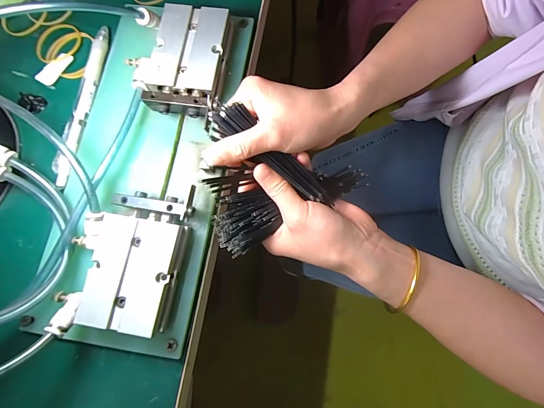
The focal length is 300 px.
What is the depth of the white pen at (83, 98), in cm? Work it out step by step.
Opposite edges: (107, 27), (56, 185)
Actual size parallel to the image plane ≈ 14.2 cm
Size in pixels = sqrt((107 - 56)^2 + (185 - 27)^2) = 166 px
Distance = focal length * actual size / size in pixels = 300 * 14.2 / 166 = 25.7 cm
